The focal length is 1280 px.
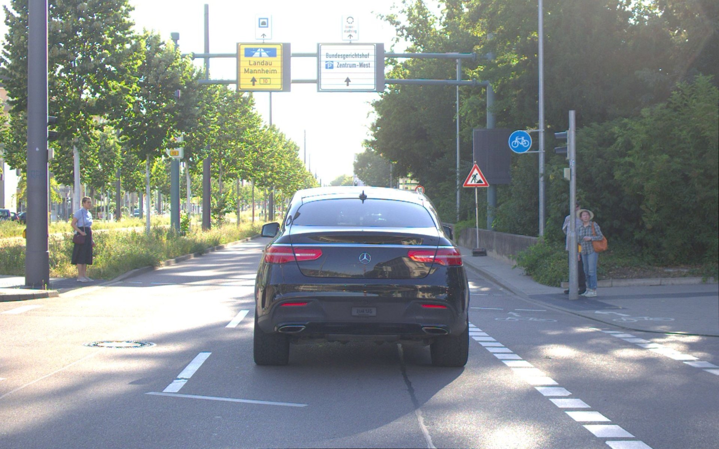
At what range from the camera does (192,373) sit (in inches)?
453

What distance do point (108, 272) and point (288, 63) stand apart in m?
18.7

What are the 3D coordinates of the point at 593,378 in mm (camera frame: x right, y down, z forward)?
(2149, 1433, 11663)

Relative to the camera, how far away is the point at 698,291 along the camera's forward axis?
2451 centimetres

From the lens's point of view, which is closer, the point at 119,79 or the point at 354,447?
the point at 354,447

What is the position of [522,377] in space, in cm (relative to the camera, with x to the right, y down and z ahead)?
(148, 140, 1147)

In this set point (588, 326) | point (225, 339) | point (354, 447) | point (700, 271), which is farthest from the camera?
point (700, 271)

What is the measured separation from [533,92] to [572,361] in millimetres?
25189

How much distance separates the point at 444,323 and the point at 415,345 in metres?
0.61

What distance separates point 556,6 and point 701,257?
617 inches

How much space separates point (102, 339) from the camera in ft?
47.8

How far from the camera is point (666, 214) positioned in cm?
2755

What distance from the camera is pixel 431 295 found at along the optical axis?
426 inches

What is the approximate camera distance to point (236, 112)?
58.9 meters

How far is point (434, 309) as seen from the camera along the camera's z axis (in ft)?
35.3

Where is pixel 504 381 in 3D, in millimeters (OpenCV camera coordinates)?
(1302, 1421, 11363)

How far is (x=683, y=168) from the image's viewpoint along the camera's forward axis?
2767 centimetres

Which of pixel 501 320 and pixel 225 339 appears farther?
pixel 501 320

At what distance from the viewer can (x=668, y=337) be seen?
16.1 m

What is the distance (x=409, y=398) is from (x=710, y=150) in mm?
19225

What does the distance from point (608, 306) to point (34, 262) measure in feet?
45.0

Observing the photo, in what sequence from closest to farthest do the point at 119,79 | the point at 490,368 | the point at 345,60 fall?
the point at 490,368 < the point at 119,79 < the point at 345,60

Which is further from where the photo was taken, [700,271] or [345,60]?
[345,60]
